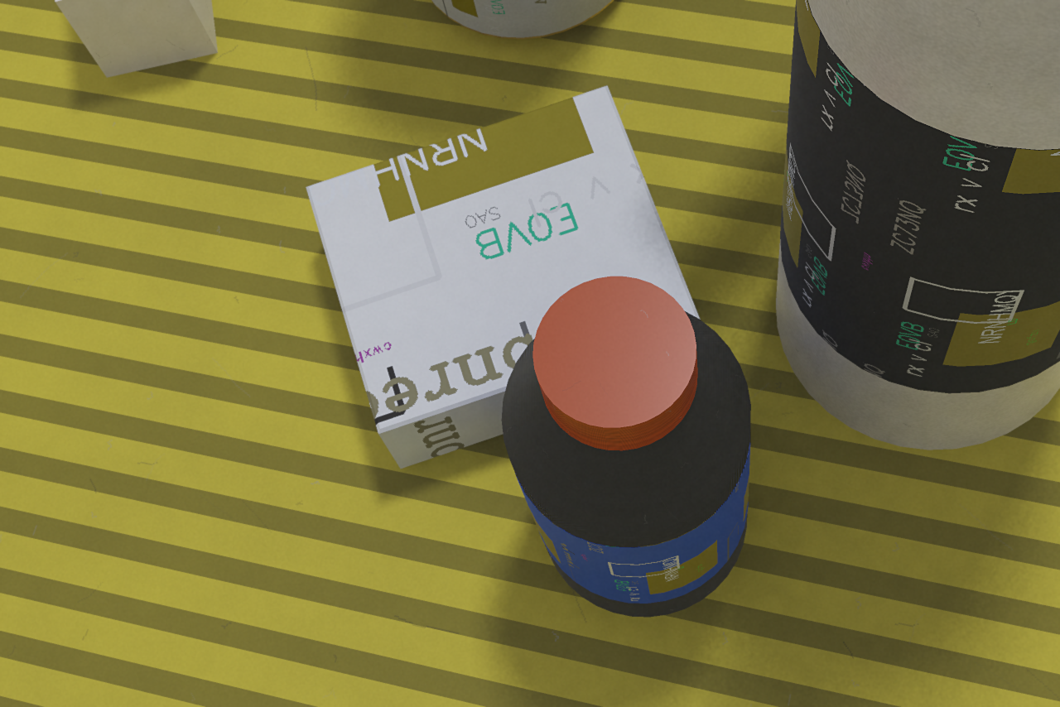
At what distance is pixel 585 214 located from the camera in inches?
15.32

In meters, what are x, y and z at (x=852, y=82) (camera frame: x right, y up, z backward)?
(0.053, 0.045, -0.259)

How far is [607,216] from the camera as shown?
38.8 cm

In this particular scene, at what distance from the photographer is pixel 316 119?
0.442 m

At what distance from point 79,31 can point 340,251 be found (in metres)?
0.108

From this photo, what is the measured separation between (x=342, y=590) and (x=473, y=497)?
4.0 centimetres

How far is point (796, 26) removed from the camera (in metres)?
0.283

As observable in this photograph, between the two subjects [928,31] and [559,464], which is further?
[559,464]

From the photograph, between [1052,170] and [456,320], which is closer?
[1052,170]

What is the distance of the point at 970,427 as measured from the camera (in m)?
0.372

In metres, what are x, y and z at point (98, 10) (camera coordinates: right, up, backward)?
(-0.117, 0.093, -0.428)

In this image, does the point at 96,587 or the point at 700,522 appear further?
the point at 96,587

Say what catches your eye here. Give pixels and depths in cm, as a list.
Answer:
- box (481,260): 38.8 cm

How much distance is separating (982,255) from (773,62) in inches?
6.33

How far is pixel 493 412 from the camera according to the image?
385 mm

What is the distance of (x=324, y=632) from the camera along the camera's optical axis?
387 millimetres

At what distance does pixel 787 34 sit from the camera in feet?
1.427

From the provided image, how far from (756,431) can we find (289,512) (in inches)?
4.72
